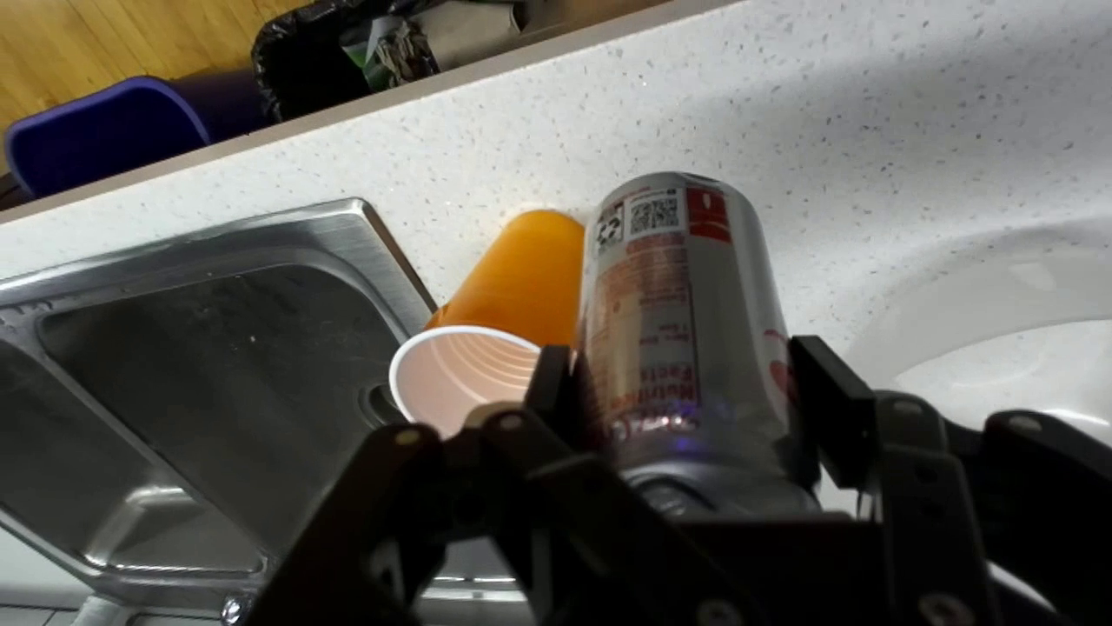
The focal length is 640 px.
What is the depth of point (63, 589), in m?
1.040
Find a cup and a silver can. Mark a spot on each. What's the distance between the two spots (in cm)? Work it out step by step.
Cup: at (461, 366), depth ≈ 31.2 cm
Silver can: at (689, 389), depth ≈ 13.5 cm
Offset in the image plane ≈ 7.6 cm
Depth offset = 31.2 - 13.5 = 17.7 cm
Distance = √(offset in the image plane² + depth offset²) = √(7.6² + 17.7²) = 19.3 cm
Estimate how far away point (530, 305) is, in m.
0.280
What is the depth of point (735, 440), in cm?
12.7
